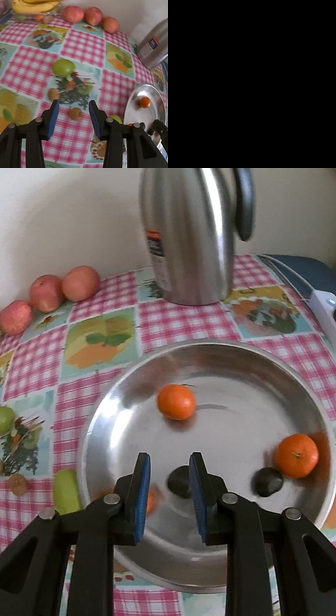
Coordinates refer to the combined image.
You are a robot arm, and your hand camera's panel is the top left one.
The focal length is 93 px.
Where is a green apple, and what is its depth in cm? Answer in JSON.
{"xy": [63, 67], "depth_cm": 19.2}
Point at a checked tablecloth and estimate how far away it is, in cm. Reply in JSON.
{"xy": [35, 65], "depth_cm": 21.6}
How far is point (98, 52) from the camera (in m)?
0.264
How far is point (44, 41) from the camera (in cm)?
24.7
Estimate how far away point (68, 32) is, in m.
0.279
